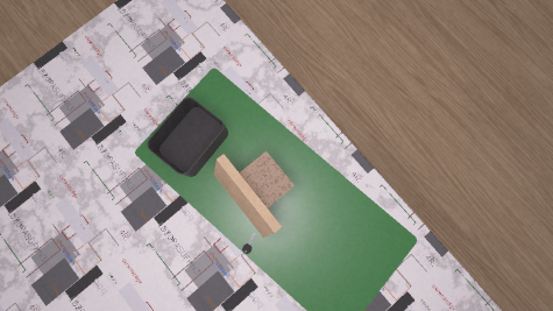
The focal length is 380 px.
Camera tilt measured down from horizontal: 83 degrees
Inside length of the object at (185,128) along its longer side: 13cm
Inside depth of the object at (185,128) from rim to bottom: 7cm
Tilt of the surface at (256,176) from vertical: 90 degrees
